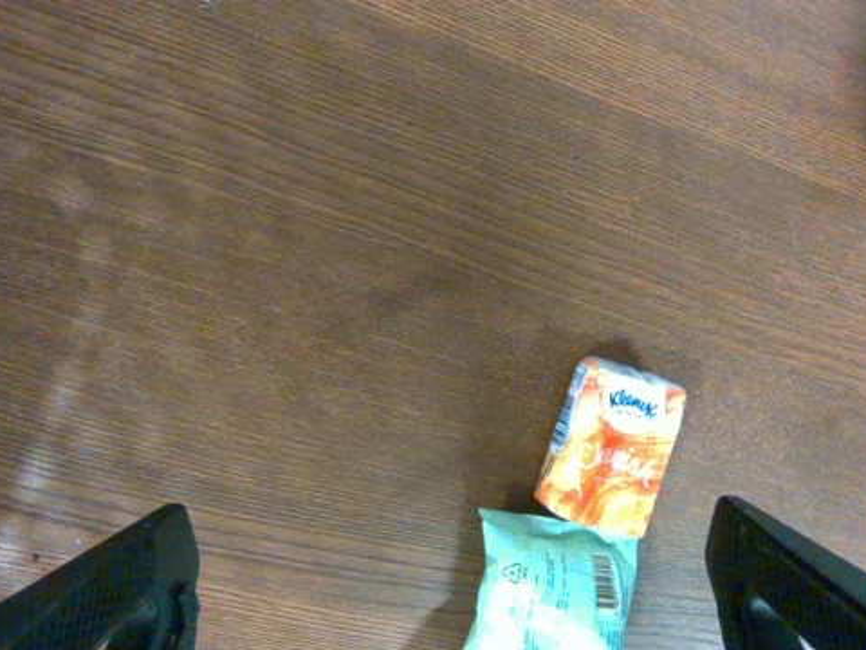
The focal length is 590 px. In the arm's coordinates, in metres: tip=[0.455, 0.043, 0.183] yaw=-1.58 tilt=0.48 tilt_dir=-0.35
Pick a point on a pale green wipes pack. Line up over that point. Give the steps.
Pale green wipes pack: at (556, 587)
Where the gripper would land: (385, 394)
Error right in the image ≈ 0.076 m
Error up in the image ≈ -0.085 m
Image right, in the arm's axes = (cos(yaw), sin(yaw)) = (cos(-1.58), sin(-1.58)) = (-0.009, -1.000)
Image up, in the arm's axes = (-sin(yaw), cos(yaw)) = (1.000, -0.009)
Move = error right · image right + error up · image up = 0.076 · (-0.009, -1.000) + (-0.085) · (1.000, -0.009) = (-0.086, -0.075) m
Target = tip + move = (0.455, 0.043) + (-0.086, -0.075) = (0.369, -0.032) m
Length of the move = √((-0.086)² + (-0.075)²) = 0.114 m
Lined up already (within 0.02 m)? 0.114 ≥ 0.02, so no
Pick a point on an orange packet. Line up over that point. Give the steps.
Orange packet: at (617, 427)
Where the gripper would land: (385, 394)
Error right in the image ≈ 0.109 m
Error up in the image ≈ -0.014 m
Image right, in the arm's axes = (cos(yaw), sin(yaw)) = (cos(-1.58), sin(-1.58)) = (-0.009, -1.000)
Image up, in the arm's axes = (-sin(yaw), cos(yaw)) = (1.000, -0.009)
Move = error right · image right + error up · image up = 0.109 · (-0.009, -1.000) + (-0.014) · (1.000, -0.009) = (-0.015, -0.109) m
Target = tip + move = (0.455, 0.043) + (-0.015, -0.109) = (0.440, -0.066) m
Length of the move = √((-0.015)² + (-0.109)²) = 0.110 m
Lined up already (within 0.02 m)? 0.110 ≥ 0.02, so no
